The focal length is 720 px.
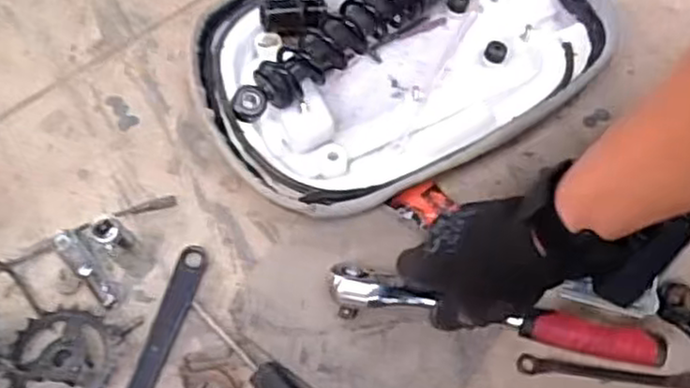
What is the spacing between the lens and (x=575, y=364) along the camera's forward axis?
548 millimetres

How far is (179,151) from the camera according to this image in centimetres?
65.5

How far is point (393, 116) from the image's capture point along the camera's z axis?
642 millimetres

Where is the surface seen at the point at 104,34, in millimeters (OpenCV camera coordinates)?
(-233, -154, 714)

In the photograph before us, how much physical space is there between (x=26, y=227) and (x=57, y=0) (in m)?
0.24

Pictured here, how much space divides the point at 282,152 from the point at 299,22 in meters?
0.13

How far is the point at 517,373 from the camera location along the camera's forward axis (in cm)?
55.5

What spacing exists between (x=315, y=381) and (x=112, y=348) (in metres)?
0.17

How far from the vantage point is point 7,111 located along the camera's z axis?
0.68 meters

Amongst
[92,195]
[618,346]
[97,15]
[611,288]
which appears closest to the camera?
[611,288]

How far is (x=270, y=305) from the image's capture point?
560 mm

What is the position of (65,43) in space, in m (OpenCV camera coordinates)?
(-0.270, -0.145, 0.712)

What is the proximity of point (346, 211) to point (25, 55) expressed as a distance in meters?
0.37

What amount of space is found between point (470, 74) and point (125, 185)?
0.32 meters

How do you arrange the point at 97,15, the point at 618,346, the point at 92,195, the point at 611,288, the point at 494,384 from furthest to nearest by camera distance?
the point at 97,15 → the point at 92,195 → the point at 494,384 → the point at 618,346 → the point at 611,288

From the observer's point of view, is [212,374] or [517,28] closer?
[212,374]

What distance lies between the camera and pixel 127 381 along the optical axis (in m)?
0.56

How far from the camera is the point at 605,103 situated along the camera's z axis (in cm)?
65.7

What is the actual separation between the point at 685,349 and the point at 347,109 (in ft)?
1.12

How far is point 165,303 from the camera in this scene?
1.906ft

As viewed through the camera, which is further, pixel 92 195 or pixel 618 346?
pixel 92 195

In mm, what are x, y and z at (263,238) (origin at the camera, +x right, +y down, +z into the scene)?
(-69, 38, 613)
